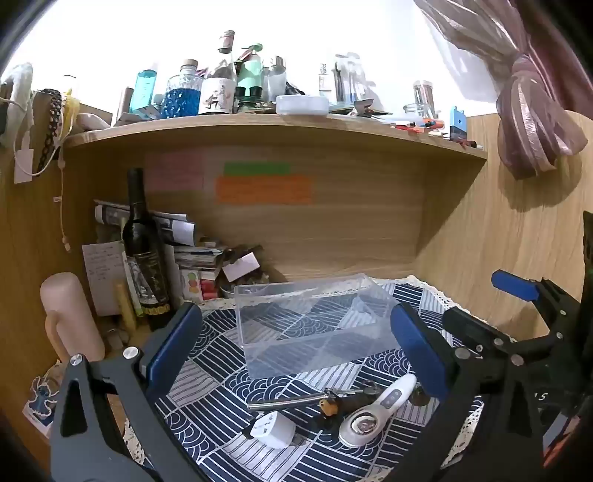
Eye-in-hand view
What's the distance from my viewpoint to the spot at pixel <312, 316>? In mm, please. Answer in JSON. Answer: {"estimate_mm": 427}
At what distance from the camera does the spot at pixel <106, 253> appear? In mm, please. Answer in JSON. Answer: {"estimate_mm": 308}
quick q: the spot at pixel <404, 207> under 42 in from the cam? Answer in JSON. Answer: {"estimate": true}
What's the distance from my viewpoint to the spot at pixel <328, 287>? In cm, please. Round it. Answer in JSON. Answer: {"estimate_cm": 45}
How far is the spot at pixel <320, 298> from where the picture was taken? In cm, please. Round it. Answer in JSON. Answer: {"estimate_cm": 48}
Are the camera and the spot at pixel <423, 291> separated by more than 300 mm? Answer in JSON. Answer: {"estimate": true}
